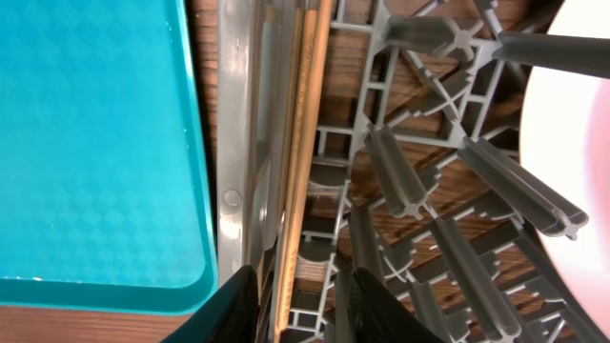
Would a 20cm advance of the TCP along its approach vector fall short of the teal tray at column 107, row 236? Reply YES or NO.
NO
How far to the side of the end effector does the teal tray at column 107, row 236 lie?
15.0cm left
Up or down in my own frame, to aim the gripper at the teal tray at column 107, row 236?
down
